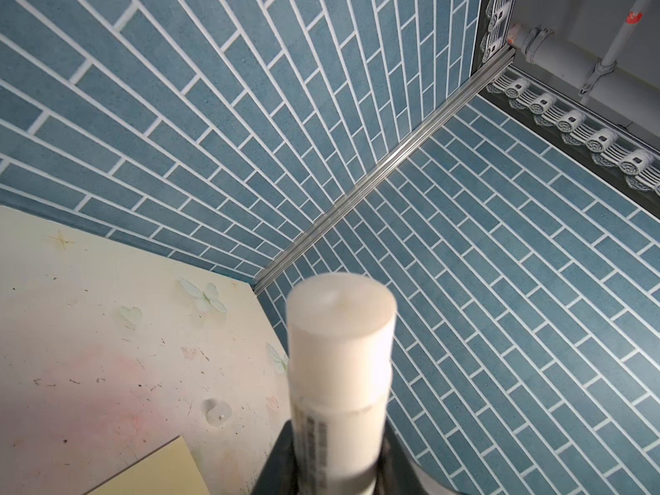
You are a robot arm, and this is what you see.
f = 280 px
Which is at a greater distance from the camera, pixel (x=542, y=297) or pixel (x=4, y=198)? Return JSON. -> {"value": "pixel (x=542, y=297)"}
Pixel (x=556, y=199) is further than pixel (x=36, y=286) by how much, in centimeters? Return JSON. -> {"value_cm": 31.5}
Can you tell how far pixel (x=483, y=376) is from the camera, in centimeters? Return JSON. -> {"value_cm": 60.1}
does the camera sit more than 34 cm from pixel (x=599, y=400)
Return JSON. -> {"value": true}
